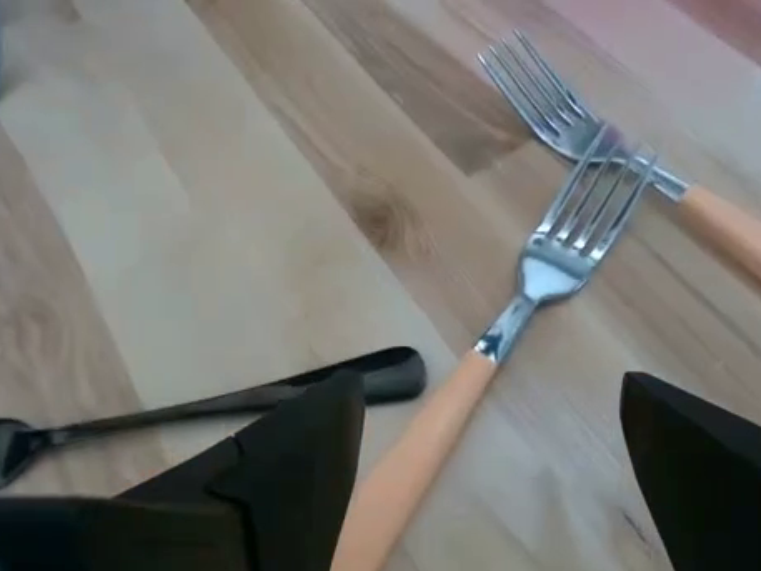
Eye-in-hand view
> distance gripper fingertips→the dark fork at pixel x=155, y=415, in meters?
0.111 meters
